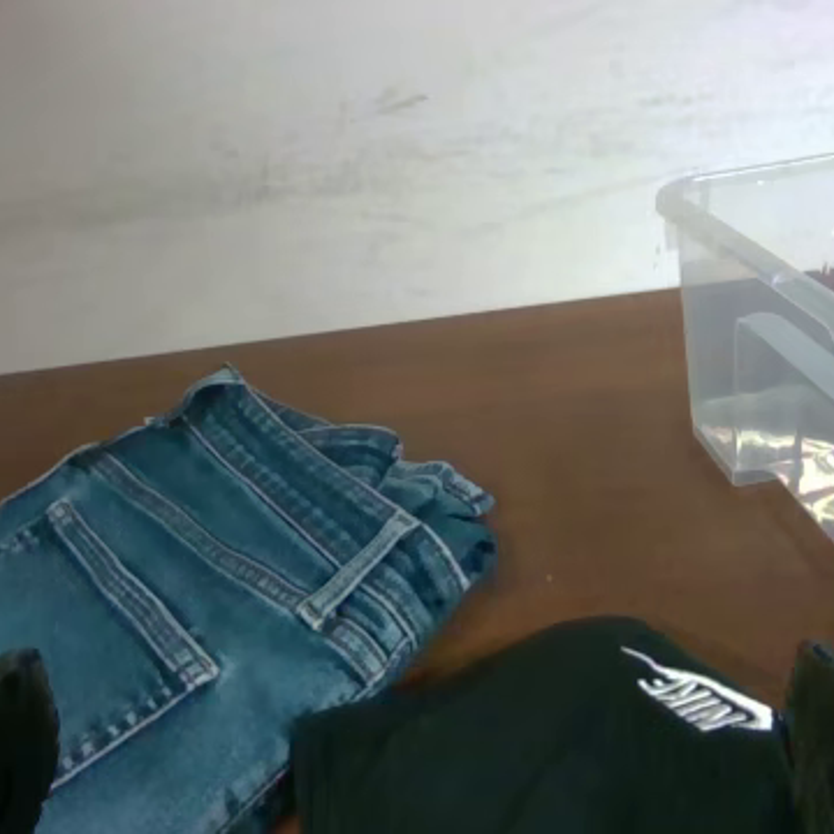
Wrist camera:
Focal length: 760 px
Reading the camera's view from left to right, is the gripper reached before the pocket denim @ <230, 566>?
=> no
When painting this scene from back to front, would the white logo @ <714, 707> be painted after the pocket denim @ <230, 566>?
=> yes
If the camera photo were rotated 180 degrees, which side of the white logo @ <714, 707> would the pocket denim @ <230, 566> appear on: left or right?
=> right
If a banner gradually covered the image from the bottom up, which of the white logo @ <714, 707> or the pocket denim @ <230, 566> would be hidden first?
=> the white logo
